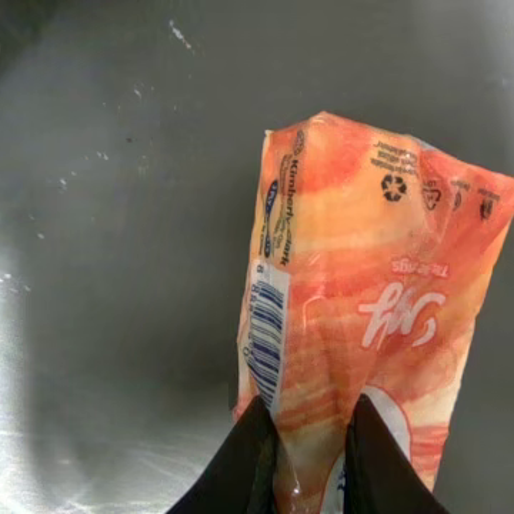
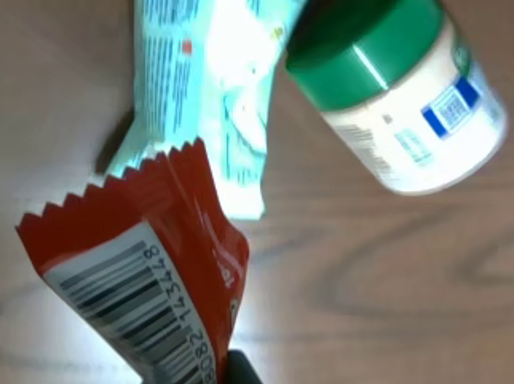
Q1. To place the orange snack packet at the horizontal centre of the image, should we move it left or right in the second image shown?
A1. right

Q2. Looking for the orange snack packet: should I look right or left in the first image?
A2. right

